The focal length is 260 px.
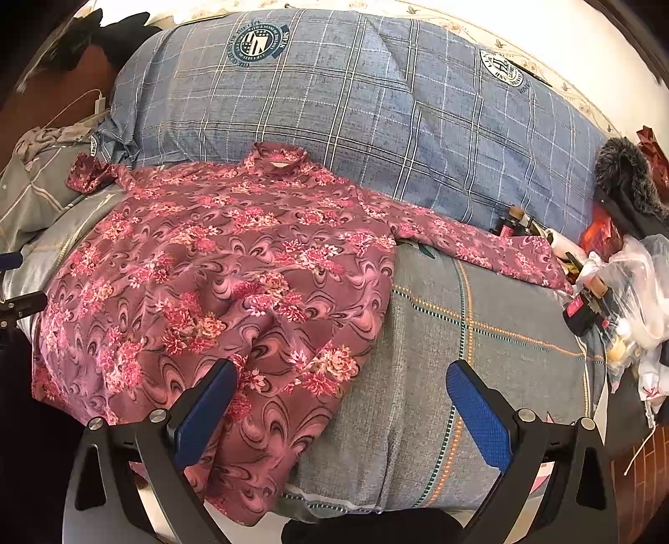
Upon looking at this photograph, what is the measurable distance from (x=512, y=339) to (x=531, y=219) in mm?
327

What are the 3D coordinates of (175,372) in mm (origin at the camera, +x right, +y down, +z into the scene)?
(-115, 68, 149)

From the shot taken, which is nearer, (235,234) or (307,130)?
(235,234)

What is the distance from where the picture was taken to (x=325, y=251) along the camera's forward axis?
0.272m

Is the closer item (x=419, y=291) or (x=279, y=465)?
(x=279, y=465)

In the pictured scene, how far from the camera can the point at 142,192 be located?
307 mm

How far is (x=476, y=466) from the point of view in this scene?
0.144 metres

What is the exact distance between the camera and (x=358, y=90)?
395 millimetres

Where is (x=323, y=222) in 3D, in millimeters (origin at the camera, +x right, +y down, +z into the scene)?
(-16, -70, 321)

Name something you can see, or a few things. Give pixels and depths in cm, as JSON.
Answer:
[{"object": "blue plaid quilt", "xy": [376, 105], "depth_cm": 40.5}, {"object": "bed", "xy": [481, 335], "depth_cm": 23.4}]

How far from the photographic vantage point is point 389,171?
46.6cm

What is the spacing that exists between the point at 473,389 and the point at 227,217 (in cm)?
29.6

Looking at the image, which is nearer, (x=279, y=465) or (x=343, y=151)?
(x=279, y=465)

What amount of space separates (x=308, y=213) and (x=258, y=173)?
17.1cm

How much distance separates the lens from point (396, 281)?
0.855 ft

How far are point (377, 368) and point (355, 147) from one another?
414 millimetres

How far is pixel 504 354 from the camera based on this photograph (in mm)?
220

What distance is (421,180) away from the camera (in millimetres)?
464
